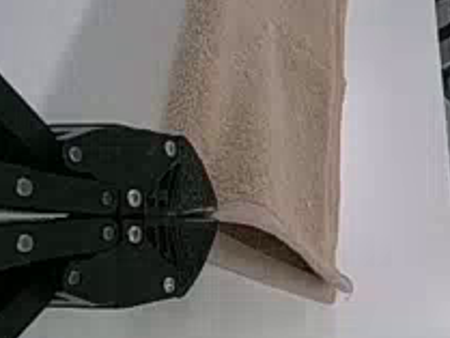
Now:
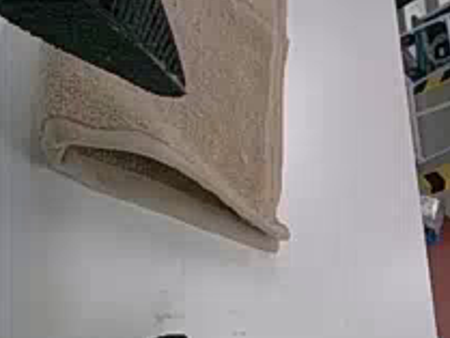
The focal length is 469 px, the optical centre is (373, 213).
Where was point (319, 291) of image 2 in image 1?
[330, 327]
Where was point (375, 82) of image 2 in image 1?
[410, 101]
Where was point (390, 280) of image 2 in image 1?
[417, 317]
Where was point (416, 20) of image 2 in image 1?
out of view
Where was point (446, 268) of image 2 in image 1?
out of view
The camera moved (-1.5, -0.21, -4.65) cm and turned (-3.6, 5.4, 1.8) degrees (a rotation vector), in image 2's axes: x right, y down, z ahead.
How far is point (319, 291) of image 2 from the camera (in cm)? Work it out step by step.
In image 1: (330, 327)
Lens distortion: small
Without the rotation = (330, 327) rotated by (3.6, -5.4, -1.8) degrees = (289, 299)
Parallax in x = 289 − 319 = -30 px
Pixels from centre = 289 − 373 = -84 px
Depth = (focal length × move right − pixels from centre × move ahead) ÷ parallax = (469 × (-1.5) − (-84) × (-4.65)) ÷ (-30) = (-703.5 − 390.6) ÷ (-30) = -1094.1 ÷ (-30) = 36.5 cm
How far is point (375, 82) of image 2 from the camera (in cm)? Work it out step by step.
In image 1: (410, 101)
Lens distortion: small
Without the rotation = (410, 101) rotated by (3.6, -5.4, -1.8) degrees = (362, 69)
Parallax in x = 362 − 375 = -13 px
Pixels from centre = 362 − 373 = -11 px
Depth = (focal length × move right − pixels from centre × move ahead) ÷ parallax = (469 × (-1.5) − (-11) × (-4.65)) ÷ (-13) = (-703.5 − 51.15) ÷ (-13) = -754.65 ÷ (-13) = 58.0 cm
